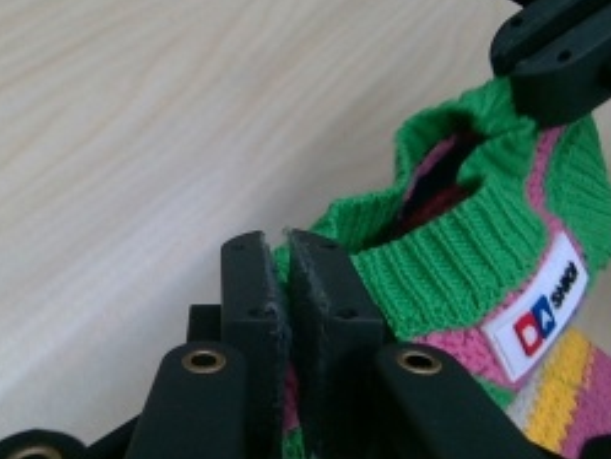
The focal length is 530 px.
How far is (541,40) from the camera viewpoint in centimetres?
15.1

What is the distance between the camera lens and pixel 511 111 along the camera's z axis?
0.489 ft

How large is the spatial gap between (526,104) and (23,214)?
17.8cm

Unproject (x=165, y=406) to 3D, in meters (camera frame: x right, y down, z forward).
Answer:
(-0.016, 0.020, 0.058)

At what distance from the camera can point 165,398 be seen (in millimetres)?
60

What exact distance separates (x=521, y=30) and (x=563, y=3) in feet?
0.037

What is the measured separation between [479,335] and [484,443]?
5.6 cm

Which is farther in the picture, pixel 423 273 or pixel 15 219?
pixel 15 219

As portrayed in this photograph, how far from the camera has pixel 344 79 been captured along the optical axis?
0.303 meters

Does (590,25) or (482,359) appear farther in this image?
(590,25)

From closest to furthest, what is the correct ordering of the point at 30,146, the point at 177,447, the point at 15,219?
the point at 177,447 → the point at 15,219 → the point at 30,146

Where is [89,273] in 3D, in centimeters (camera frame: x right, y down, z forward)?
(-8.3, 1.7, 19.4)

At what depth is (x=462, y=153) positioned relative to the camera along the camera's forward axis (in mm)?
149

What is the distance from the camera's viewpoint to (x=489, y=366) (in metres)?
0.112

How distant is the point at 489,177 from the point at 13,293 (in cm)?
16.1

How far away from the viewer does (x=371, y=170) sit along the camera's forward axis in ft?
0.882

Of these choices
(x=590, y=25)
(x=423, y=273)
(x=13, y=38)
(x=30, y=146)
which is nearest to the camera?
(x=423, y=273)

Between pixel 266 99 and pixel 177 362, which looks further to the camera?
pixel 266 99

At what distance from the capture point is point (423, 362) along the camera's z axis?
0.073 meters

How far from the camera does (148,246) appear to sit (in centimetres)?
20.8

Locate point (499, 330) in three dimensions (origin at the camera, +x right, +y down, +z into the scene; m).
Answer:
(0.040, 0.021, 0.119)

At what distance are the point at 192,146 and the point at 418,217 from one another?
0.136 meters

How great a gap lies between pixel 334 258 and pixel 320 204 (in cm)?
15.6
